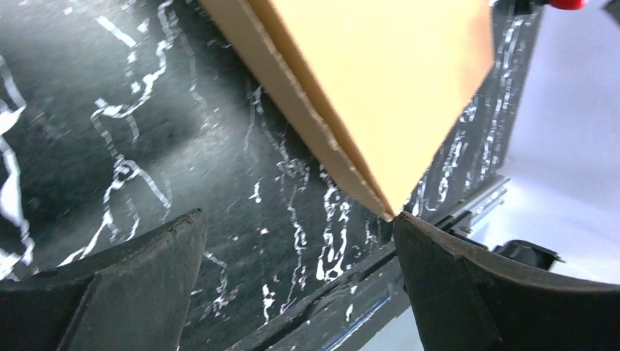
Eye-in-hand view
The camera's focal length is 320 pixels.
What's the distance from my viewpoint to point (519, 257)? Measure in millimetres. ~434 millimetres
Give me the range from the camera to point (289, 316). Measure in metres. ~0.306 metres
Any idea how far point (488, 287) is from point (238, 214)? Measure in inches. ~6.9 inches
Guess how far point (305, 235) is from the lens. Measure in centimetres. ~28.2 centimetres
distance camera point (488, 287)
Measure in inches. ~2.9 inches
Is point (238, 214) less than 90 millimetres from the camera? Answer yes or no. no
